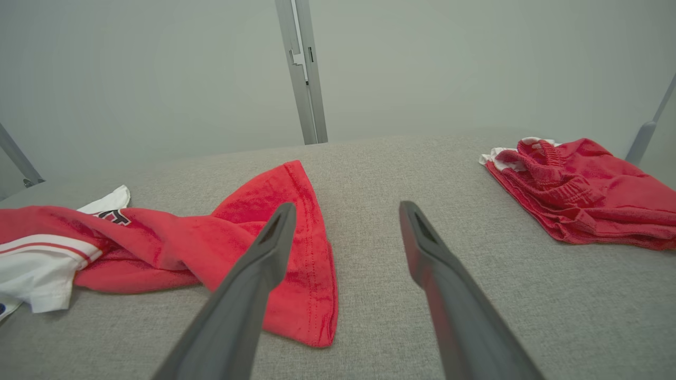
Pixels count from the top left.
<question>Estimate the distance from the camera to the point at (155, 188). [cm] Digits only.</question>
<answer>38.5</answer>
<question>Say the depth of the point at (597, 255). [cm] Digits only.</question>
<answer>21.1</answer>
<question>Are the camera and the point at (331, 320) separated by more than 9 cm?</question>
<answer>yes</answer>
